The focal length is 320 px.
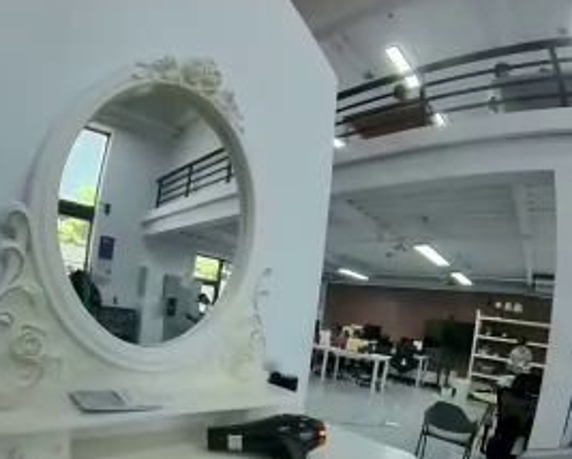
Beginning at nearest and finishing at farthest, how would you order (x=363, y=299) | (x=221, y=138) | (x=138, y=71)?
1. (x=138, y=71)
2. (x=221, y=138)
3. (x=363, y=299)

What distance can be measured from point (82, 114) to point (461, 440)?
3361 mm

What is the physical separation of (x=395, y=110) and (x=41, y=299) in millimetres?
3580

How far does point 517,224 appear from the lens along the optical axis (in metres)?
3.607

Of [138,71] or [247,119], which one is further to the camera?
[247,119]

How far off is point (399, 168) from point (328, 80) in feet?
6.353

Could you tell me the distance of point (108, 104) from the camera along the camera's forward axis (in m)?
0.579

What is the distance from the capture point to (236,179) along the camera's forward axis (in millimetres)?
846

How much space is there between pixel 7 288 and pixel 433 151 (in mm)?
3092

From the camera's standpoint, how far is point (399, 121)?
3.336 meters

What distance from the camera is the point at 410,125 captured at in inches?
127.50

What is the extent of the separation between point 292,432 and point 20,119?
2.500ft

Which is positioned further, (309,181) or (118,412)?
(309,181)

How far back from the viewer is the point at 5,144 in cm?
44.2

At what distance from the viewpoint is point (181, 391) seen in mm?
599

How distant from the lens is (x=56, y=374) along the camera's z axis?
436 mm

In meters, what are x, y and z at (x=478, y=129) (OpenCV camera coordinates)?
(1.539, -0.854, 2.542)

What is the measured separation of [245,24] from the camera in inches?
36.76

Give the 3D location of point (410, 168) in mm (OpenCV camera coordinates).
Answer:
(1113, -574, 2977)

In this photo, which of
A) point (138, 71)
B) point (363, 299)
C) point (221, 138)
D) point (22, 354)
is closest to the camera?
point (22, 354)

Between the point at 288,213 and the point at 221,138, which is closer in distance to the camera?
the point at 221,138

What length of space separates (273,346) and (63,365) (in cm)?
58.0

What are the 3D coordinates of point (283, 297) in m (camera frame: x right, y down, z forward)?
(-0.004, 0.198, 0.950)
